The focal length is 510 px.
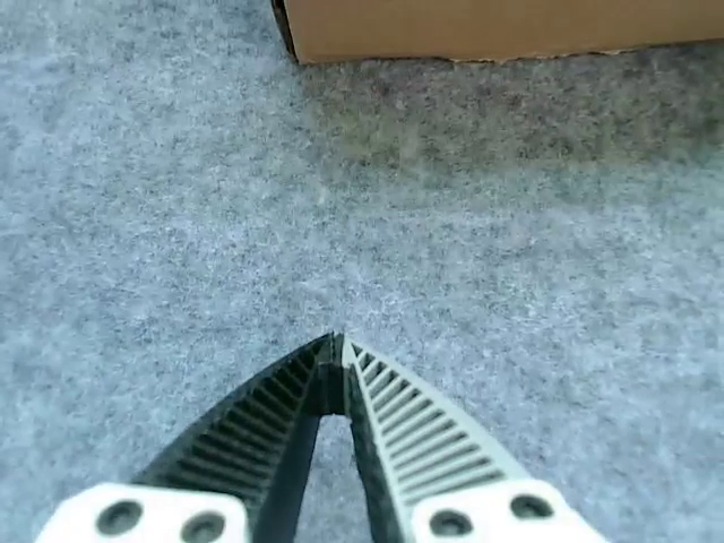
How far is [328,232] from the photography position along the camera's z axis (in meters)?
0.147

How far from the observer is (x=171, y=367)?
14.1 cm

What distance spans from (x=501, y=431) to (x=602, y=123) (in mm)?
94

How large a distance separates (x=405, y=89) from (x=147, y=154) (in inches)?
3.13

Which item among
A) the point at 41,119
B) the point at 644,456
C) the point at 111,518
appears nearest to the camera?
the point at 111,518

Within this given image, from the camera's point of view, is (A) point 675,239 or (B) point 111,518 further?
(A) point 675,239

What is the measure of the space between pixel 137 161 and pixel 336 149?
5.9cm

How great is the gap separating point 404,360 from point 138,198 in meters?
0.090

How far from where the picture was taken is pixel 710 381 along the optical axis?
0.448 ft

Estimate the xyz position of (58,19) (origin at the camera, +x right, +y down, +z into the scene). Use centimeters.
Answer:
(-9.7, -8.0, 16.2)

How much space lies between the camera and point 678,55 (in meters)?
0.155

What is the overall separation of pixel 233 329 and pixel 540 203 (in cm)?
9.4

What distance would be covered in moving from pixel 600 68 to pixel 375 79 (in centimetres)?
6.8

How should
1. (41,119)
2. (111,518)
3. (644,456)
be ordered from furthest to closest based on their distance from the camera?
(41,119)
(644,456)
(111,518)

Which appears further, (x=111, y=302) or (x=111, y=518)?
(x=111, y=302)

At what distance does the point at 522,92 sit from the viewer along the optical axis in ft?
0.504

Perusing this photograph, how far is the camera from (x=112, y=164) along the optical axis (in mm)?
151

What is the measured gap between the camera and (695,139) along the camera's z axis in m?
0.150

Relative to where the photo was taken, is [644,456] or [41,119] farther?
[41,119]

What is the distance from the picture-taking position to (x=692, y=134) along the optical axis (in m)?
0.150

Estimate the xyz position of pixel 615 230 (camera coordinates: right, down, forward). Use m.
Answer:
(0.072, -0.012, 0.145)

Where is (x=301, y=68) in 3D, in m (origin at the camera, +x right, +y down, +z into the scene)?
(-0.018, -0.062, 0.157)

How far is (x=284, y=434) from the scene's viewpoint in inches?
3.72
